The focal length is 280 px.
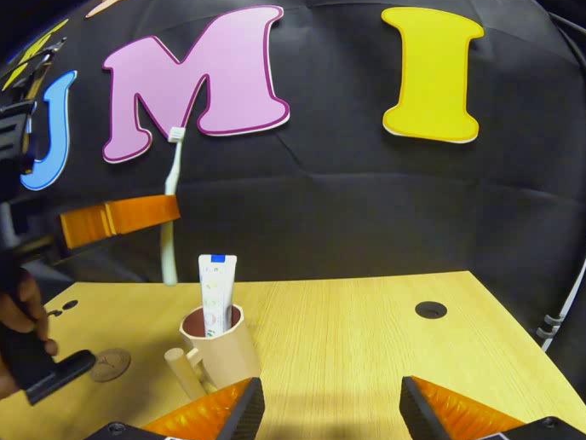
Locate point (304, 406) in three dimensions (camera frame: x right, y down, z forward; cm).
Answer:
(0.6, 22.6, 23.3)

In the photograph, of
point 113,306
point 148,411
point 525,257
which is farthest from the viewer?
point 113,306

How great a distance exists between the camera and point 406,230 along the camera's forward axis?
0.485 meters

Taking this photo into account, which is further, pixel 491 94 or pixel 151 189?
pixel 151 189

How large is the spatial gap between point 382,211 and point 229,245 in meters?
0.306

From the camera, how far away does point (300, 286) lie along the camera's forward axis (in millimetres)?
535

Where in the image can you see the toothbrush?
(169, 253)

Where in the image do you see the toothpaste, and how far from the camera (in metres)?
(216, 292), 0.294 metres

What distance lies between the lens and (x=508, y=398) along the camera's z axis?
16.8 centimetres

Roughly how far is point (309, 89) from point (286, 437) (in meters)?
0.522

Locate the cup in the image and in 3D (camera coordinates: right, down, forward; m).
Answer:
(220,351), at (-0.083, 0.156, 0.256)

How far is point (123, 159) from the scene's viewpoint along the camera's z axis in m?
0.449

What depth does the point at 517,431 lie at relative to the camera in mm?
40

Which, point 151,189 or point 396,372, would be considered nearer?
point 396,372

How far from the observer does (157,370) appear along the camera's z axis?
0.307 metres

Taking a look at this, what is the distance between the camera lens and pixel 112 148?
1.440 feet

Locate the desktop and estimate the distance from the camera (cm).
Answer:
(343,347), 33.2 cm

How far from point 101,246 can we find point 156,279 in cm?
18.7

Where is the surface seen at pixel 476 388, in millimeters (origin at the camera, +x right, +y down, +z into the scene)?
(206, 211, 202)

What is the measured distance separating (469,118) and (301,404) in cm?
53.4

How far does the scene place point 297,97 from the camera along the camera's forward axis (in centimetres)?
40.3

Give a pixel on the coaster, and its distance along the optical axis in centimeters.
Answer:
(110, 364), 31.1 centimeters
